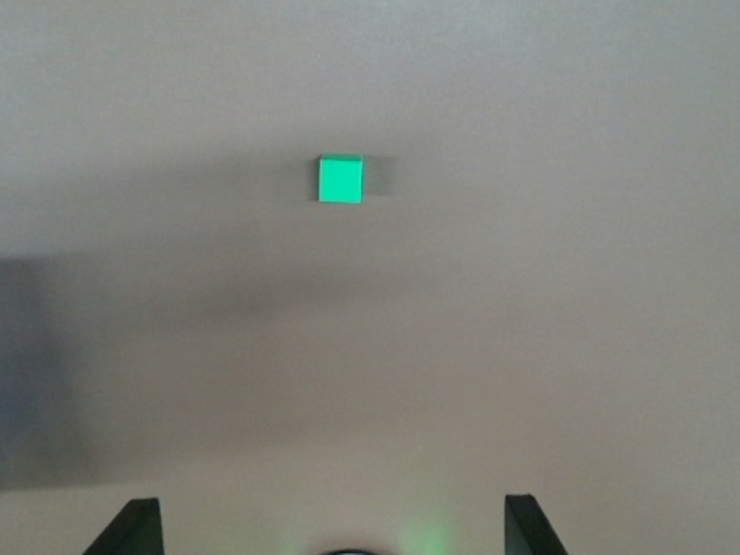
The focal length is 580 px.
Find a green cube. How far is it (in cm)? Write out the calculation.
Location: (342, 172)
Opposite edges: (340, 155), (340, 202)
Size in the image = 202 − 155 = 47 px
Actual size ≈ 3.8 cm
Depth = focal length × actual size / size in the image = 580 × 3.8 / 47 = 46.9 cm
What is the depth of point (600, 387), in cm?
59.4
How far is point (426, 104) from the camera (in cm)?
49.0
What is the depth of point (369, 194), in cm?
51.8
